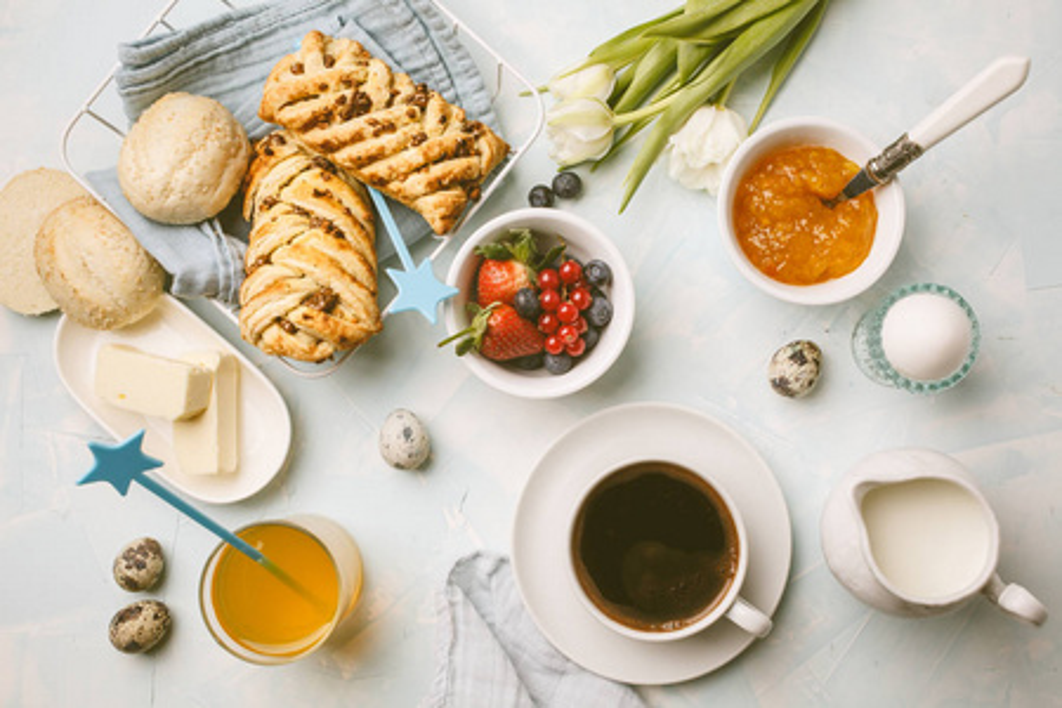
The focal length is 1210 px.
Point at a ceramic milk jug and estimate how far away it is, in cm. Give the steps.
Pixel: (916, 536)
Opposite edges: (834, 489), (1046, 614)
Span in the image = √((1046 − 834)² + (614 − 489)²) = 246 px
Physical span ≈ 12.2 cm
Distance = focal length × physical span ÷ span in the image = 1210 × 12.2 ÷ 246 = 60.0 cm
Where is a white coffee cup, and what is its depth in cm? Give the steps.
Pixel: (659, 553)
Opposite edges: (581, 494), (768, 633)
Span in the image = √((768 − 581)² + (633 − 494)²) = 233 px
Physical span ≈ 12.1 cm
Distance = focal length × physical span ÷ span in the image = 1210 × 12.1 ÷ 233 = 62.8 cm
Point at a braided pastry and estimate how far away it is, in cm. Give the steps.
Pixel: (381, 128)
Opposite edges: (277, 64), (480, 187)
Span in the image = √((480 − 277)² + (187 − 64)²) = 237 px
Physical span ≈ 12.4 cm
Distance = focal length × physical span ÷ span in the image = 1210 × 12.4 ÷ 237 = 63.3 cm
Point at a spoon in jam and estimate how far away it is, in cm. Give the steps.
Pixel: (940, 123)
Opposite edges: (829, 206), (1027, 57)
Span in the image = √((1027 − 829)² + (206 − 57)²) = 248 px
Physical span ≈ 11.4 cm
Distance = focal length × physical span ÷ span in the image = 1210 × 11.4 ÷ 248 = 55.6 cm
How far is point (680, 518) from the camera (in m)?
0.64
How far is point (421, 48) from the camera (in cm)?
67.0
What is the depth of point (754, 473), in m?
0.65
